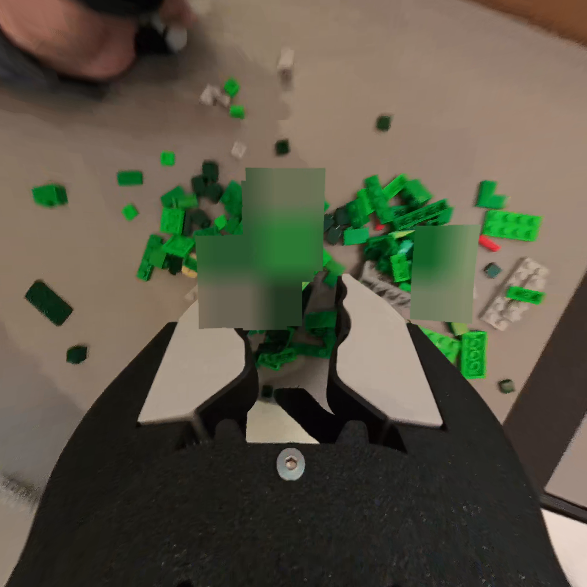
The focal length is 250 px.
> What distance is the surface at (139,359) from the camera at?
7.6 cm
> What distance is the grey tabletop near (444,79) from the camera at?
15.4 cm
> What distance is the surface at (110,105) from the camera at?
16.6 cm
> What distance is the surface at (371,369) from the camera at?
7.4 cm
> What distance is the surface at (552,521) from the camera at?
17.4 cm
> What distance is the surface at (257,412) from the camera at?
18.2 cm
